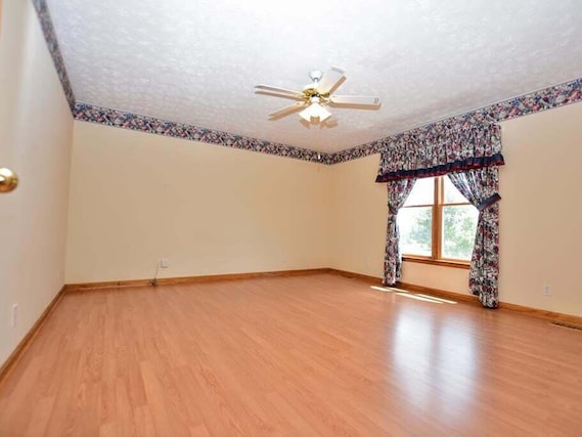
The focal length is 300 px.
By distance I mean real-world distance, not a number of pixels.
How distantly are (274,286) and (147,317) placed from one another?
217 cm

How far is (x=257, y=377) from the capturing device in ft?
6.45

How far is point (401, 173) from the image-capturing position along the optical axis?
492 centimetres

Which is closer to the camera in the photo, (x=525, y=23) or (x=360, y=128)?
(x=525, y=23)

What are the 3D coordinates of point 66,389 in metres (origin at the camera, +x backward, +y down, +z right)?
(-1.77, 0.99, -1.30)

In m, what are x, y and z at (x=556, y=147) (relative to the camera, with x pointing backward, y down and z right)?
(-3.36, -0.80, 3.04)

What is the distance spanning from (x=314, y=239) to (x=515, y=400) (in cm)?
480

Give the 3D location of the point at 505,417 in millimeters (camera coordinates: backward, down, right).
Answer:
(-1573, 1055, 1144)

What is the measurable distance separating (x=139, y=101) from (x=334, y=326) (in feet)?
12.5

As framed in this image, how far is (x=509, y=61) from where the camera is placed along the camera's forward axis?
285cm

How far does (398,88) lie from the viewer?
3462 millimetres

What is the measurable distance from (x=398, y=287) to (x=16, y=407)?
15.4 feet

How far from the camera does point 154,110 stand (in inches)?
172

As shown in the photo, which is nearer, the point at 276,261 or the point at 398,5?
the point at 398,5

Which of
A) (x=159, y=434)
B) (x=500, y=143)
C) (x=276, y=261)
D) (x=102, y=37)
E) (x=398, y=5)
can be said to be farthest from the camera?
(x=276, y=261)

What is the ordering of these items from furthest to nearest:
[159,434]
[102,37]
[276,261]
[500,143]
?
[276,261] → [500,143] → [102,37] → [159,434]

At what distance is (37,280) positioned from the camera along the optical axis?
2.67 metres

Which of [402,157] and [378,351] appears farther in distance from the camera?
[402,157]

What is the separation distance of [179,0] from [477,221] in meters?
4.16

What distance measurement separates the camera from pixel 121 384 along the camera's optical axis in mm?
1844

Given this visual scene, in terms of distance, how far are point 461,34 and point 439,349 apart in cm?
263

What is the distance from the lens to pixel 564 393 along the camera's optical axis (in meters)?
1.80

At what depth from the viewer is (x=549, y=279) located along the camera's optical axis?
3.38m
